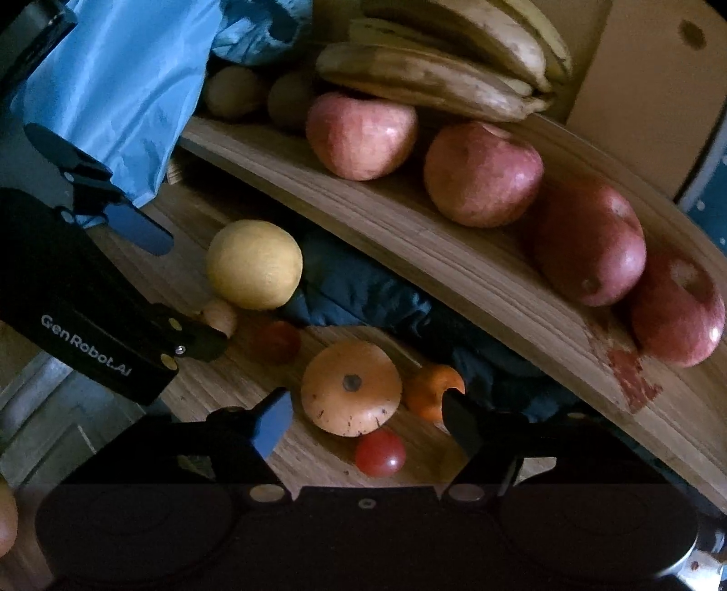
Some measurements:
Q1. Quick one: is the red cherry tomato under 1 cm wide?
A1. no

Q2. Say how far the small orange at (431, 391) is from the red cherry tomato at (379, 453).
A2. A string stretched from the small orange to the red cherry tomato would measure 4 cm.

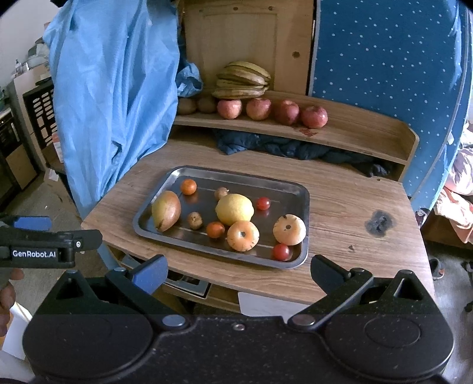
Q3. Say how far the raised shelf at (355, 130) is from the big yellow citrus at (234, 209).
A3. A string stretched from the raised shelf to the big yellow citrus would measure 41 cm.

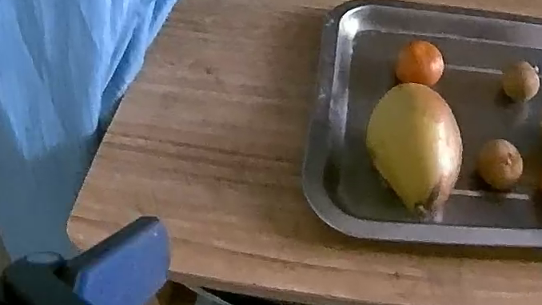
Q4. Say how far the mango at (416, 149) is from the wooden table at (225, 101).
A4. A string stretched from the mango to the wooden table would measure 13 cm.

